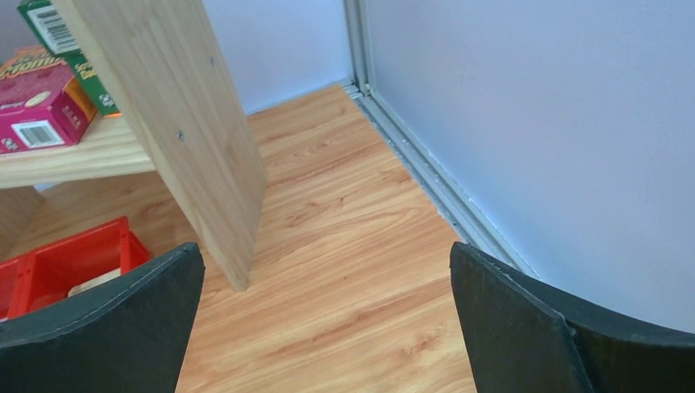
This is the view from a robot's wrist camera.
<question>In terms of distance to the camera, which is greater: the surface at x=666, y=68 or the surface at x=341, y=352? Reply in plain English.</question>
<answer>That would be the surface at x=341, y=352.</answer>
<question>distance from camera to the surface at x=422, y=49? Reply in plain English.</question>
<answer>That's 56.0cm.</answer>
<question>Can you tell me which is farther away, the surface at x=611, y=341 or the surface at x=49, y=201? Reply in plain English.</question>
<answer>The surface at x=49, y=201, it's more distant.</answer>
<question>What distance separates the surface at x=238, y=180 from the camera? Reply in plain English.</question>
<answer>Maybe 50.1cm.</answer>
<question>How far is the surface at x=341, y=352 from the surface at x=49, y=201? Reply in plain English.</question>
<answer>The distance is about 55.4cm.</answer>
